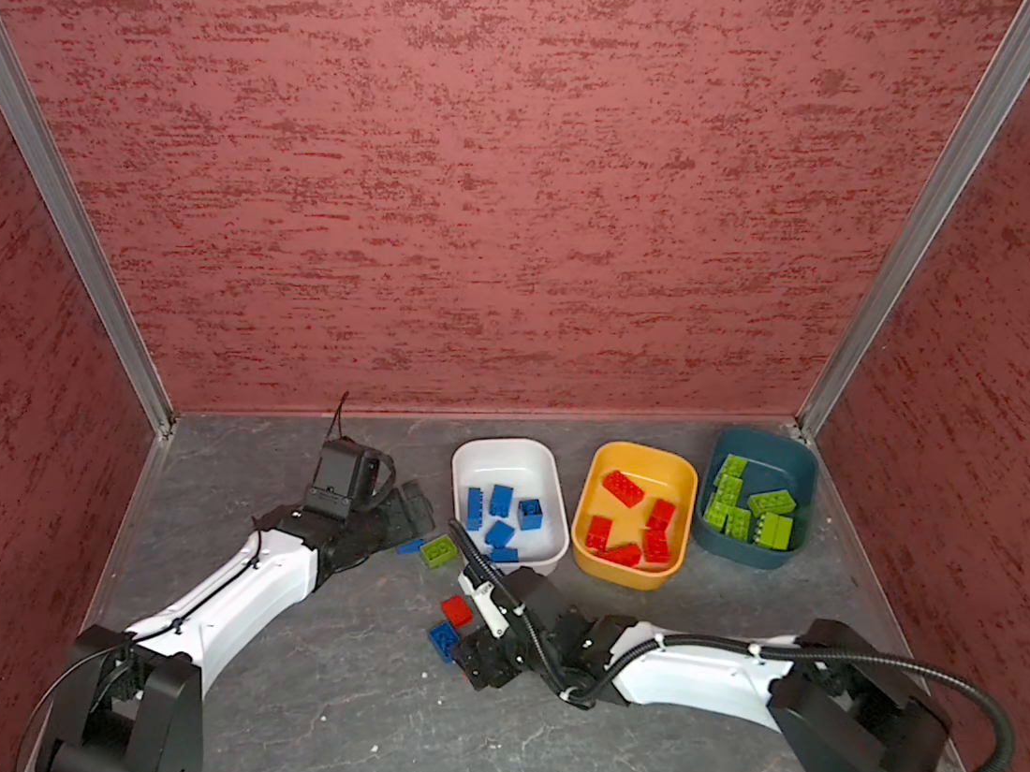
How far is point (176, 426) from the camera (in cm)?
124.8
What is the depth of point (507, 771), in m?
0.847
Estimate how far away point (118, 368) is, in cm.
114.5
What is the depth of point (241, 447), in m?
1.197
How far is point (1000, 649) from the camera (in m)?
0.840
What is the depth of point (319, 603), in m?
0.998
